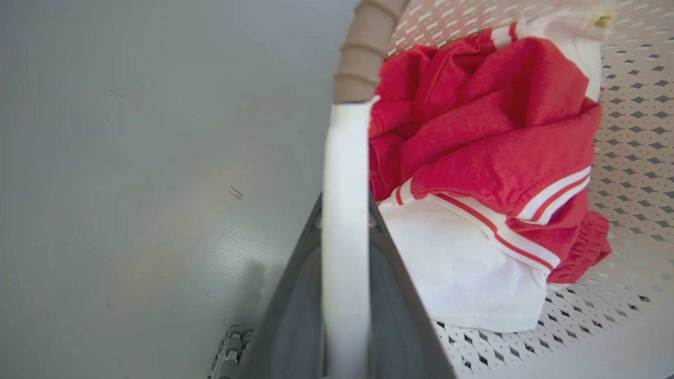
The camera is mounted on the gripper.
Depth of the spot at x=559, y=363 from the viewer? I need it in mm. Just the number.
145
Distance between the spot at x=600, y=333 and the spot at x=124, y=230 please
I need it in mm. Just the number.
343
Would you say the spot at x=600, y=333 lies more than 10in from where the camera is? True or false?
False.
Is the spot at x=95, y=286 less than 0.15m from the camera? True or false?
False.
